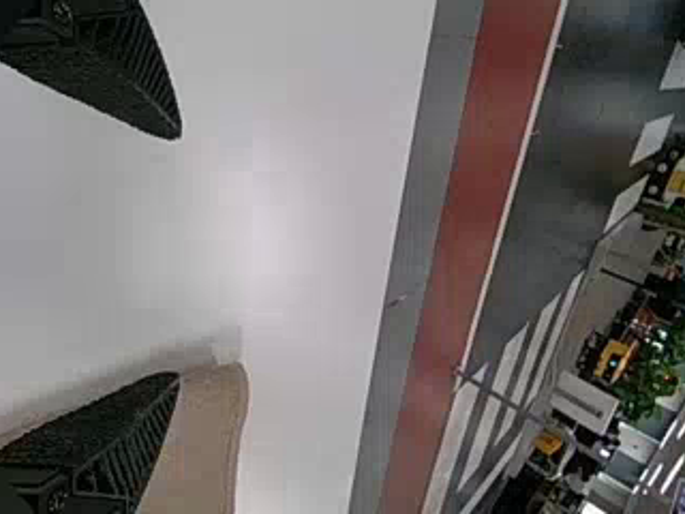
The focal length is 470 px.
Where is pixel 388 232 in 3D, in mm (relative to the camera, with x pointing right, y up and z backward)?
(53, 28, -523)

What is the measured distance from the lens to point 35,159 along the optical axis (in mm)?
251

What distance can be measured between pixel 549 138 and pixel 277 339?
319.5cm

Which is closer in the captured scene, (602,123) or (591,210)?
(602,123)

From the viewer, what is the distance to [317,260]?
1.493 feet

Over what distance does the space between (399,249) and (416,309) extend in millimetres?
550

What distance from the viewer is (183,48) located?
282 millimetres

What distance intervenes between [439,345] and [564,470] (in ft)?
23.280

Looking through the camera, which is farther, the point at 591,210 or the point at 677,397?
the point at 677,397

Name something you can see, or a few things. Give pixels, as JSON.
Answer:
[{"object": "towel", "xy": [208, 435]}]

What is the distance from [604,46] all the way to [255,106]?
382.8 cm

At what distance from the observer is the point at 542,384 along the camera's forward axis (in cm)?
669.1

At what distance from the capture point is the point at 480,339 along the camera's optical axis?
3.735 metres

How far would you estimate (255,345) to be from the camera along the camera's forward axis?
43.9cm

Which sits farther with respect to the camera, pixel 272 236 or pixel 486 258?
pixel 486 258

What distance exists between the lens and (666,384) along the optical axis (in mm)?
8939

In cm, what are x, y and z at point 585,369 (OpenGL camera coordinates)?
(444.4, -205.6, -824.1)

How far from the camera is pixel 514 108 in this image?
2.554 metres
